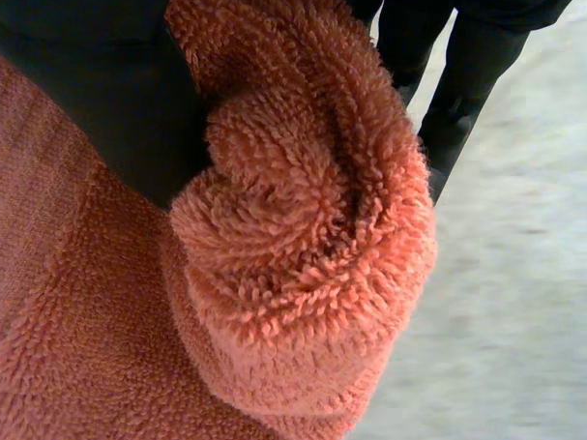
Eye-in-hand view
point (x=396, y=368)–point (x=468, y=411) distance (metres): 0.099
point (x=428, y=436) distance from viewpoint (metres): 0.477
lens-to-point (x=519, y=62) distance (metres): 0.647
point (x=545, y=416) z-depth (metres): 0.472
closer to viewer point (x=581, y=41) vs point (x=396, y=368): point (x=396, y=368)
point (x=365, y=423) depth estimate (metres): 0.488
